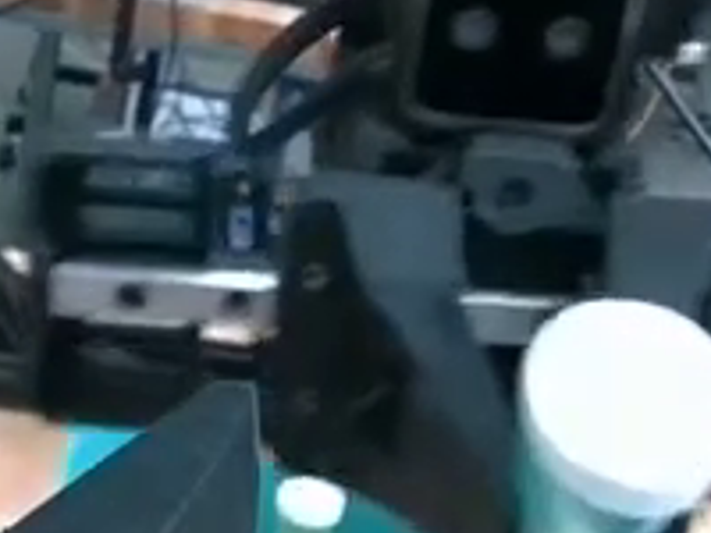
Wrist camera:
> Range to the surface at (460, 357)? A rough figure will do.
7 inches.
> quick q: the surface at (702, 289) farther from cam than the surface at (183, 44)? (Y/N)
N.
> From this vantage point, how far off is the surface at (478, 527)? A rough figure will do.
6 inches.
> Farther one, the surface at (399, 289) or the surface at (197, 360)?
The surface at (197, 360).
